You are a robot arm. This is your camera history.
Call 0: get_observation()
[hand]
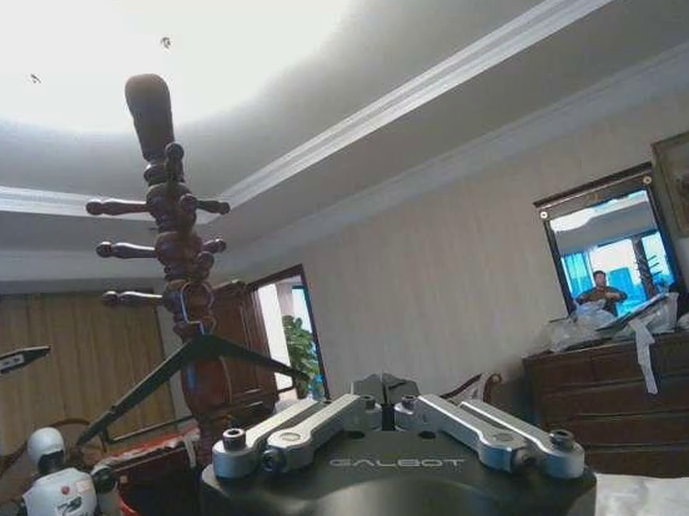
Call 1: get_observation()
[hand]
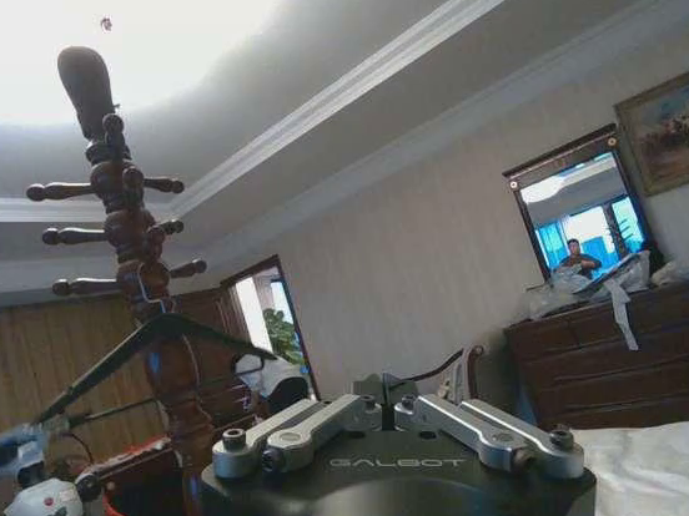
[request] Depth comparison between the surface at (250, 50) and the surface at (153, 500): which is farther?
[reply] the surface at (153, 500)
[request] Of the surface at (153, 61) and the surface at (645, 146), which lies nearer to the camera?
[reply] the surface at (153, 61)
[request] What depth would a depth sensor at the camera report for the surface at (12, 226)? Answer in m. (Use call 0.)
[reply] 3.38 m
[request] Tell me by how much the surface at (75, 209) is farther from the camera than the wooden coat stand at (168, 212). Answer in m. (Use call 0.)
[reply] 2.52 m
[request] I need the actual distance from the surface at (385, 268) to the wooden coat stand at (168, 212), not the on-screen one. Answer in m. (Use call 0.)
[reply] 3.50 m
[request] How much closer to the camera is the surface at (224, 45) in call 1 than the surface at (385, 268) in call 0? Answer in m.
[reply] 1.95 m
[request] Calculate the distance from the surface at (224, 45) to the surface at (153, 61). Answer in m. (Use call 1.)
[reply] 0.33 m
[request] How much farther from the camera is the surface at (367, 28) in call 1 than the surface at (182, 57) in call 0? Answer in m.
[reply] 0.38 m
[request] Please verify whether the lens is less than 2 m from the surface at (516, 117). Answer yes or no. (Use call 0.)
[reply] no
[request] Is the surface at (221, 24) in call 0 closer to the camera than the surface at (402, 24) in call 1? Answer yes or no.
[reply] yes
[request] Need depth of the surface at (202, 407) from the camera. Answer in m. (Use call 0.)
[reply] 0.85 m
